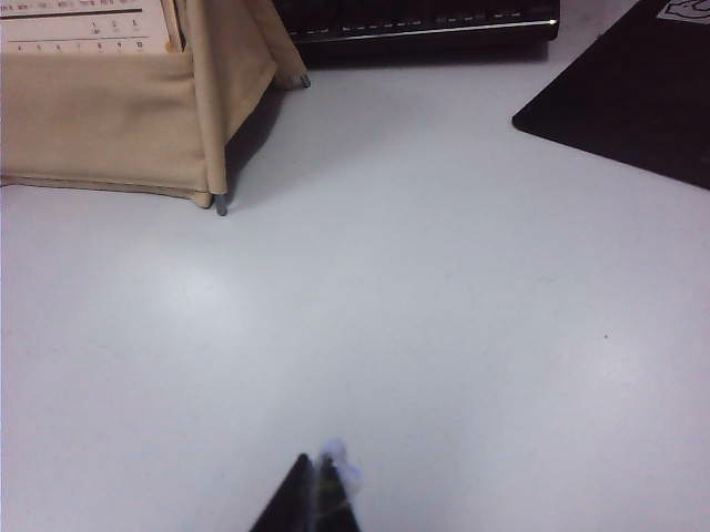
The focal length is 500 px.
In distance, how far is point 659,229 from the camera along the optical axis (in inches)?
8.84

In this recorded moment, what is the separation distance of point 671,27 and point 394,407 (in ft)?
1.033

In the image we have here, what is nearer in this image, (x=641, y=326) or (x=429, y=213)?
(x=641, y=326)

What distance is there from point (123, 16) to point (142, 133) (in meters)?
0.057

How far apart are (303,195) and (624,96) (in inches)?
7.47

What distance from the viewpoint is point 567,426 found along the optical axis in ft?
0.572

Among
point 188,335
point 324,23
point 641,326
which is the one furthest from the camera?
point 324,23

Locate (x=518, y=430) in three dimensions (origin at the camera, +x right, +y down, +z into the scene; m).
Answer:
(0.055, 0.058, 0.176)

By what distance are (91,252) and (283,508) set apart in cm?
24.2

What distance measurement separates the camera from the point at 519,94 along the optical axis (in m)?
0.311

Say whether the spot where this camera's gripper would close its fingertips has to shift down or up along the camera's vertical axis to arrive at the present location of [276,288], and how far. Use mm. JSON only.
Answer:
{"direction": "up", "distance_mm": 26}

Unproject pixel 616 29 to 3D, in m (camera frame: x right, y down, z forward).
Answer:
(0.171, -0.158, 0.340)

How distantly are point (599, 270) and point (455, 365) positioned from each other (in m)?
0.076

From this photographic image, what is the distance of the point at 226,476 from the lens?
181 mm

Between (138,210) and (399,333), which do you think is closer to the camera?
(399,333)

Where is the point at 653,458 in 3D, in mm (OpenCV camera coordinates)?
(94, 63, 163)

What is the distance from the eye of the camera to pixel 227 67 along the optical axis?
10.41 inches

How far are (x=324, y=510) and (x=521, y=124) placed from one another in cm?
25.9

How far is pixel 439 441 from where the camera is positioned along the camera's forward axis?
17.8 cm

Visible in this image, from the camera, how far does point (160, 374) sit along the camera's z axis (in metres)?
0.215

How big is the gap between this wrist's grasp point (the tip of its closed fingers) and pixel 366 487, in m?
0.085

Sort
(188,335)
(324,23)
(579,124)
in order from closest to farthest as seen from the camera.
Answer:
(188,335) < (579,124) < (324,23)

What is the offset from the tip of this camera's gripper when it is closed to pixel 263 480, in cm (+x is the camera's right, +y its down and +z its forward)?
(-2.6, 3.9, 8.3)

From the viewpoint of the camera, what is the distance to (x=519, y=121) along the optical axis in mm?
291

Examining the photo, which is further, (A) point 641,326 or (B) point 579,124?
(B) point 579,124

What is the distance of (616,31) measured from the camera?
0.337 metres

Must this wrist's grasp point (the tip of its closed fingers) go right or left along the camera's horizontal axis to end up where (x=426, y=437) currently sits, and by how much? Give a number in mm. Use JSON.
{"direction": "right", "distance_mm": 32}
